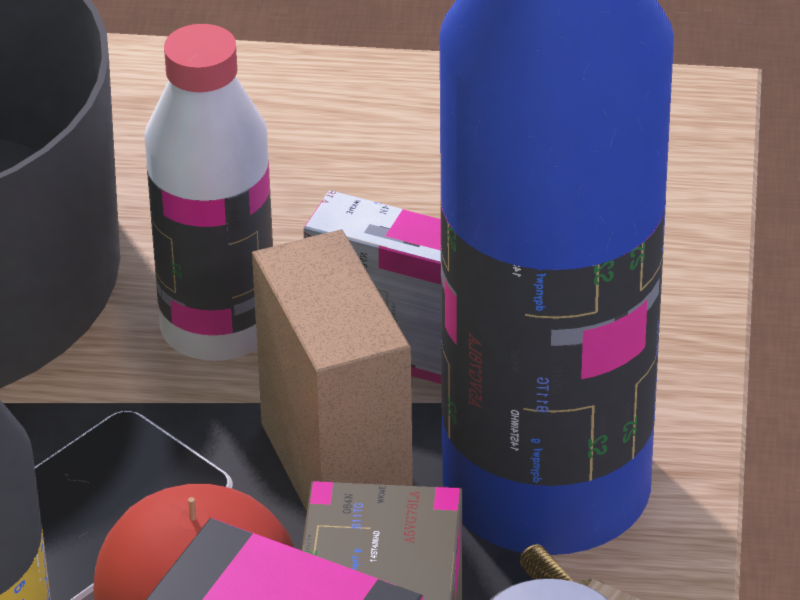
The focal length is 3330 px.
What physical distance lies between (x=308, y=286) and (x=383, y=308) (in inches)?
1.32

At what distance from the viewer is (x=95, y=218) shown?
4.760ft

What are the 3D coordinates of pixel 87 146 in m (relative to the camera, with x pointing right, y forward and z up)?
(-0.133, 1.420, 0.065)

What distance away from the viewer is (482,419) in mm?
1333

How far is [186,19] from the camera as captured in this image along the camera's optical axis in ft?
9.97

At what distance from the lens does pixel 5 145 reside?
1571mm

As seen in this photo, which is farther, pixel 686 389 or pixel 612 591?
pixel 686 389

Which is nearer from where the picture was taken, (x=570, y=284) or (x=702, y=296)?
(x=570, y=284)

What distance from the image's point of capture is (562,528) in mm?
1360

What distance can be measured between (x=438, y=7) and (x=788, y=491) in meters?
0.69

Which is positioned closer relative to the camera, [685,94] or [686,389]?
[686,389]

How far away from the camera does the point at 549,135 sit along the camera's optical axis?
1.23 meters

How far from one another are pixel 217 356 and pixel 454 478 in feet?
0.47

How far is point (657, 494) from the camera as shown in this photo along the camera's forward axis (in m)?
1.40

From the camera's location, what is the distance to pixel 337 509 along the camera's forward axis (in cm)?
129.0

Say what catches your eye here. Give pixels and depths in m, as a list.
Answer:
- bottle [207, 197]: 1.401 m

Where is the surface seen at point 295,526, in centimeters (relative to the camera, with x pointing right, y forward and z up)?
(-4.3, 138.4, -9.4)

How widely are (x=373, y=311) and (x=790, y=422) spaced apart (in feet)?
4.38
